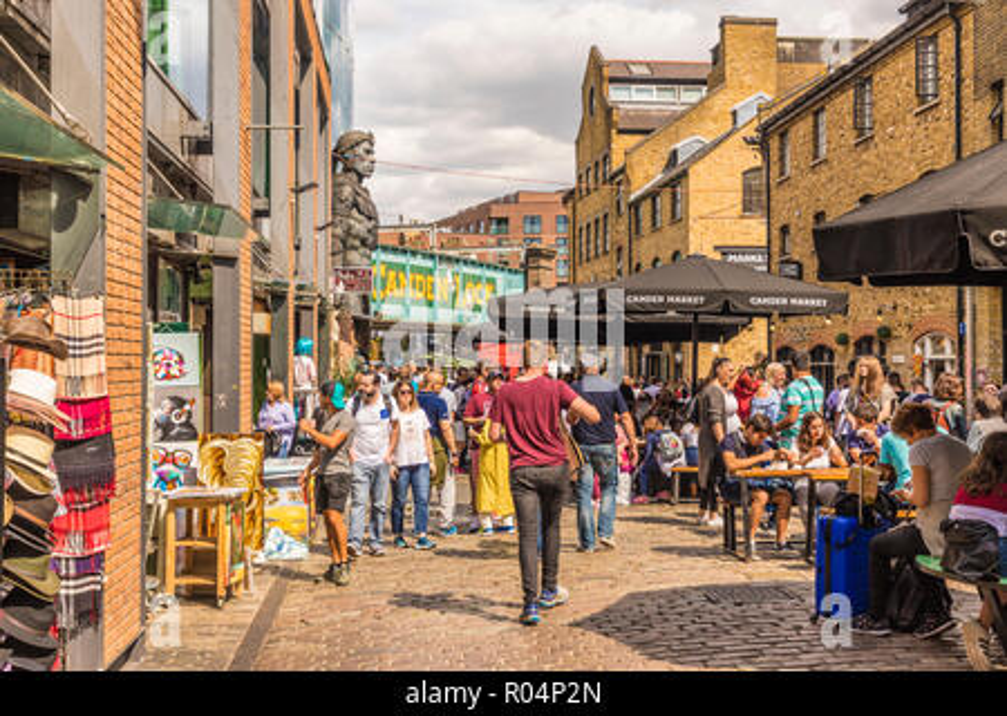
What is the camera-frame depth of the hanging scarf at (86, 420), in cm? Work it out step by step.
Edges: (55, 431), (111, 431)
True span parallel to the image plane ≈ 27.2 cm
Span in pixels = 111 − 55 = 56 px
Focal length ≈ 1000 px
Distance = focal length × true span / span in pixels = 1000 × 27.2 / 56 = 485.7 cm
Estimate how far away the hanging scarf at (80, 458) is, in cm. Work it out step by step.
Edges: (53, 462), (115, 462)
True span parallel to the image plane ≈ 29.5 cm
Span in pixels = 115 − 53 = 62 px
Distance = focal length × true span / span in pixels = 1000 × 29.5 / 62 = 475.8 cm
